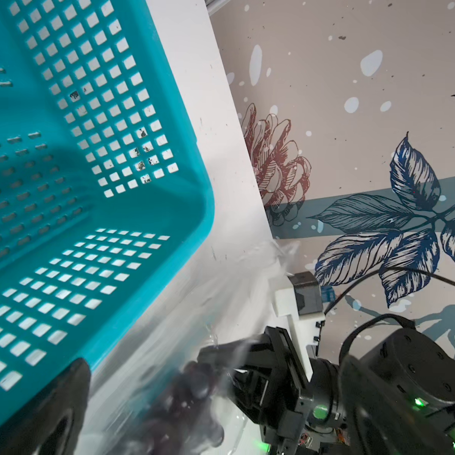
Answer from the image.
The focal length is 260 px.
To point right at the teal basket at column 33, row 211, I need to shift 14 cm to the left and 1 cm up.
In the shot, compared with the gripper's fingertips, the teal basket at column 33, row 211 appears higher.
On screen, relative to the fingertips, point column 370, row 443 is lower.
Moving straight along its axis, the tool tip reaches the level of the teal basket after 11 cm.
